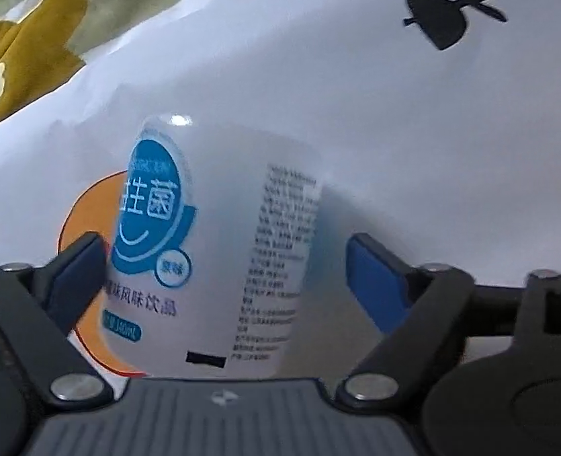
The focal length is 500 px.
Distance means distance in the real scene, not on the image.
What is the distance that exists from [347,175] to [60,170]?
0.14 meters

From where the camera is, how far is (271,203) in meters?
0.12

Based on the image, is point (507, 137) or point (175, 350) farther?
point (507, 137)

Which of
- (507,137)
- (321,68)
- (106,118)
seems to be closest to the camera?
(507,137)

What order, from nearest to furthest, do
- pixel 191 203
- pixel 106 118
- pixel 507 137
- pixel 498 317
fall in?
pixel 498 317
pixel 191 203
pixel 507 137
pixel 106 118

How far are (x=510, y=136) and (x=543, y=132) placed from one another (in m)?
0.01

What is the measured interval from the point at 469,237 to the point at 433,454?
4.88 inches

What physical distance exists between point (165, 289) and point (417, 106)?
0.11 metres

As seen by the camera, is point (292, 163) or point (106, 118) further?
point (106, 118)

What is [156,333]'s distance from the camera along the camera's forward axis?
0.394ft

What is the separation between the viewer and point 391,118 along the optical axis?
0.18 m

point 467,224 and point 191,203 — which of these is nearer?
point 191,203

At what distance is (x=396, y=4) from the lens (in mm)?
178

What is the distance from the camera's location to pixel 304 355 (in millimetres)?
178

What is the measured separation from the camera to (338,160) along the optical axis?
18.1cm

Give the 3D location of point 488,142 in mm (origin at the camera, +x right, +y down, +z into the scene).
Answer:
(74, -27, 165)

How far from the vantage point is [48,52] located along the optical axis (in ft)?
1.50

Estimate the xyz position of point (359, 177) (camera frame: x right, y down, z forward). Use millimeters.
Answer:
(28, -18, 178)

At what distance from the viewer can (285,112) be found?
18.8 centimetres

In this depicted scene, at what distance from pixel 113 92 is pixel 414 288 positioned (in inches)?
6.64

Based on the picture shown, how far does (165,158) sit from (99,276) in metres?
0.04

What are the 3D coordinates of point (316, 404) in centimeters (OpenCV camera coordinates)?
(0.5, 2.3, 6.1)

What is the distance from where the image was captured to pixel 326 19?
0.610 feet
